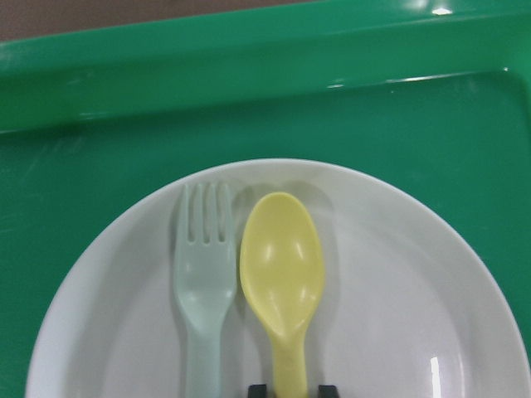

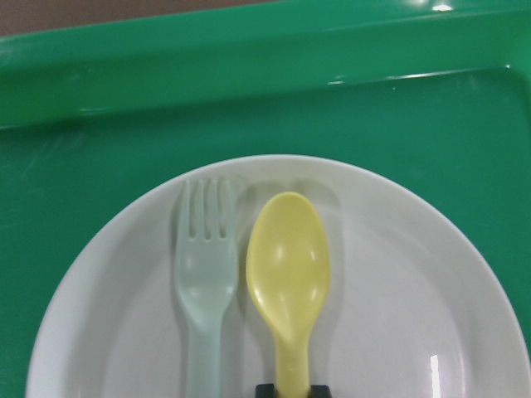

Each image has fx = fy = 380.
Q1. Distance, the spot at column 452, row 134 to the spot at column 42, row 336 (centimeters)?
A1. 18.6 cm

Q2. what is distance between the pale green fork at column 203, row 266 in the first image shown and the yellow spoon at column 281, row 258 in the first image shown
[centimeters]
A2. 3.1 cm

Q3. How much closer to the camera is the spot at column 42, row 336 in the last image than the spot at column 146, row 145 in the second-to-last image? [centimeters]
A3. 2.2 cm

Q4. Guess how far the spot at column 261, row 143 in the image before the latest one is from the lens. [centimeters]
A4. 16.8 cm

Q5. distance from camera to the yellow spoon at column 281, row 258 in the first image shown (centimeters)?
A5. 15.2 cm

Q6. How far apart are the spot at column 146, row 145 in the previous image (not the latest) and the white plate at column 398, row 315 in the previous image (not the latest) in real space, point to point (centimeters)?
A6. 12.7 cm

